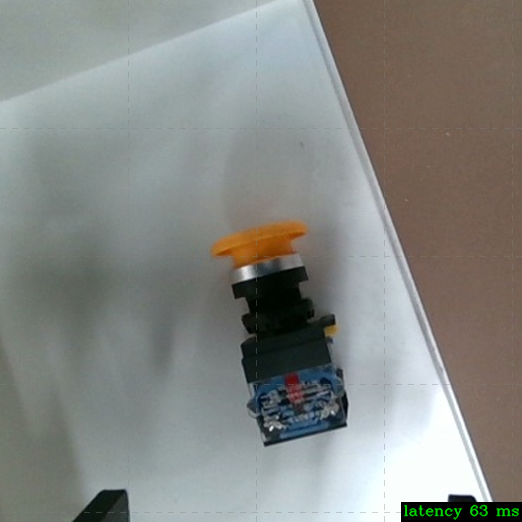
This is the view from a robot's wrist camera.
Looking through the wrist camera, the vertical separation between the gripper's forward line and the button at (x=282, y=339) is 0.04 m up.
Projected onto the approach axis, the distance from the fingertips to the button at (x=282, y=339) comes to 0.04 m.
